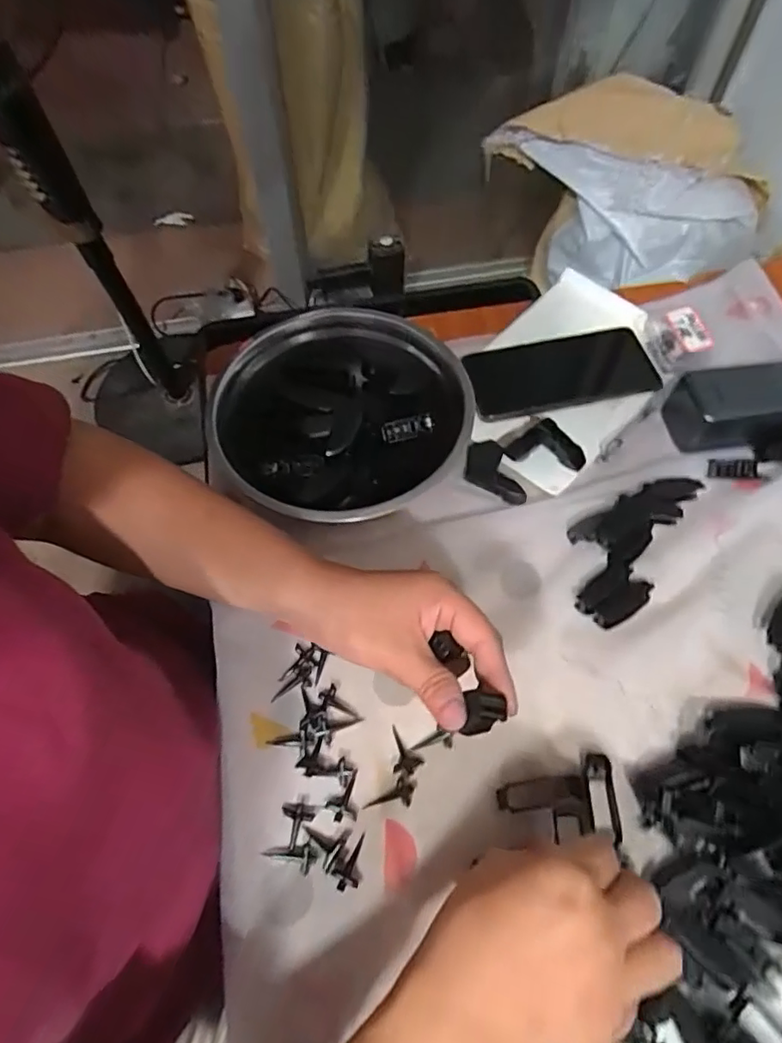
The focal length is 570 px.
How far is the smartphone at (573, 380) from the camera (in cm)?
52.1
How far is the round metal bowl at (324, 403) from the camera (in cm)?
47.4
